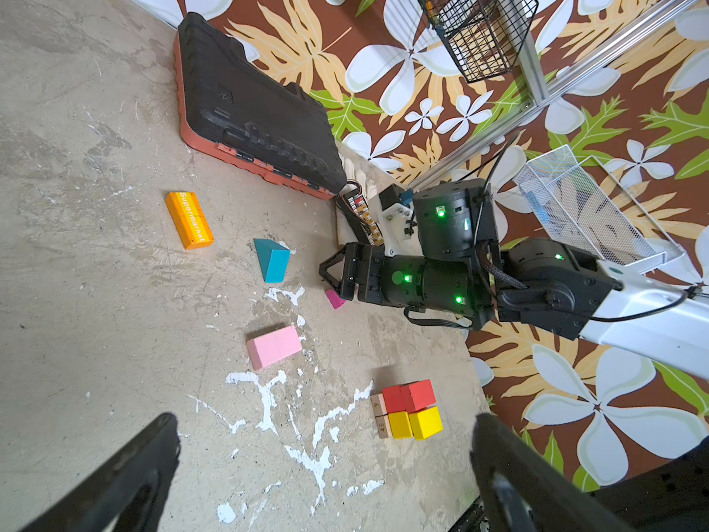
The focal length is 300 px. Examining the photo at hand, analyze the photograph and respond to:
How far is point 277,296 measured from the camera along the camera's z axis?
36.3cm

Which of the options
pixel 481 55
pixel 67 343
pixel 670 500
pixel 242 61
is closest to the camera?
pixel 67 343

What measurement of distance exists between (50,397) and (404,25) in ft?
2.296

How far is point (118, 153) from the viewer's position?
10.83 inches

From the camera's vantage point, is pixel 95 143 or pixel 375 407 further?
pixel 375 407

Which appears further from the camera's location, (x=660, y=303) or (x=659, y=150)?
(x=659, y=150)

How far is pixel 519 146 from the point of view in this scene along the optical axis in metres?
0.846

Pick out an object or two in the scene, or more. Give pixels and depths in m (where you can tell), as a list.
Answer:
- magenta block (335,298)
- wood block tower (408,410): 0.392 m

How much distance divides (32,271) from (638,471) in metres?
0.934

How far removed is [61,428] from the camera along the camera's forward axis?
0.576 feet

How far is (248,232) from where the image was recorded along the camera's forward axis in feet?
1.210

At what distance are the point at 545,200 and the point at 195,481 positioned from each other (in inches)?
30.76

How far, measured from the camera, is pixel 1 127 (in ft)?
0.687

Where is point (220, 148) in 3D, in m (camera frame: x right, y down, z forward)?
(-0.167, -0.136, 0.352)

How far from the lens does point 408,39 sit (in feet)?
1.935

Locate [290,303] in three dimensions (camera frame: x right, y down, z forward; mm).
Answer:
(-83, 44, 376)

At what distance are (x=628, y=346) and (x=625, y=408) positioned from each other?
51.5 centimetres

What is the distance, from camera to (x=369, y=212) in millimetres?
570
